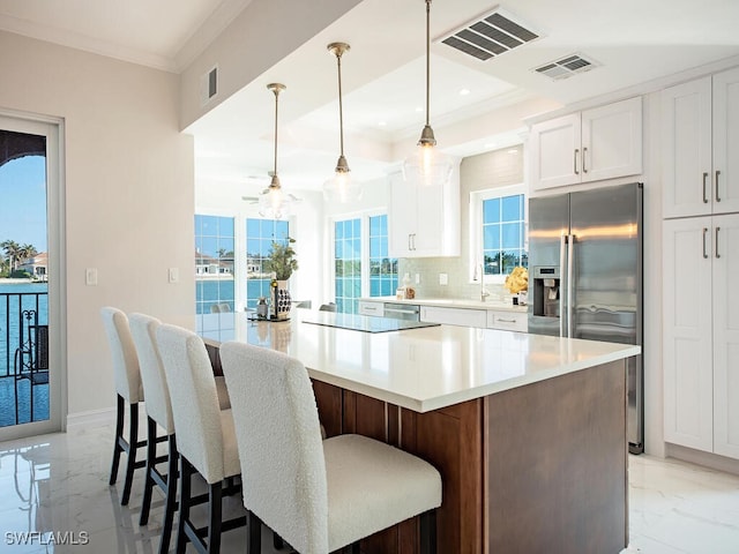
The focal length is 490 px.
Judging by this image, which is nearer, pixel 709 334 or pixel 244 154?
pixel 709 334

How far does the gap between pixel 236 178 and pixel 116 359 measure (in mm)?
4395

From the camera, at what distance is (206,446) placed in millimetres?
1696

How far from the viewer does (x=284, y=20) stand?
109 inches

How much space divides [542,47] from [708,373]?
213 centimetres

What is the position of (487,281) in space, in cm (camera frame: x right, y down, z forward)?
(126, 4, 522)

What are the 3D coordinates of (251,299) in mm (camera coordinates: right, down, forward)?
(-1752, 333, 7262)

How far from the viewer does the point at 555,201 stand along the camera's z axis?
11.8 ft

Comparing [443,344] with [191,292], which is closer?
[443,344]

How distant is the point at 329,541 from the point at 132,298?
133 inches

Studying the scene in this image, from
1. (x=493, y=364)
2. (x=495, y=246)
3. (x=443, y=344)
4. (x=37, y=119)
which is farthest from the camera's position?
(x=495, y=246)

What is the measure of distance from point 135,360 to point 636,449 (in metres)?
3.14

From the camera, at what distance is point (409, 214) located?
18.5 feet

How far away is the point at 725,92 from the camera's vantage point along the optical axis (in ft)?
9.30

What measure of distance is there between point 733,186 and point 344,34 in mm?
2343

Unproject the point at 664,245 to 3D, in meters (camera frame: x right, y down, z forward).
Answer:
(1.87, -0.20, 3.12)

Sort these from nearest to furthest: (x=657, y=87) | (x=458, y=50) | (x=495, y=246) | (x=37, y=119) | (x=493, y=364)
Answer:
(x=493, y=364) < (x=458, y=50) < (x=657, y=87) < (x=37, y=119) < (x=495, y=246)

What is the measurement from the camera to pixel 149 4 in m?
3.23

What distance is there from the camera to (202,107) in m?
3.89

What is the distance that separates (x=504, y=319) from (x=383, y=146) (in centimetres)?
251

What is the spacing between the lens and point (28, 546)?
7.00 feet

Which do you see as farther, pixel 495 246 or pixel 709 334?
pixel 495 246

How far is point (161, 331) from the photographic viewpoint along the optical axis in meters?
1.83
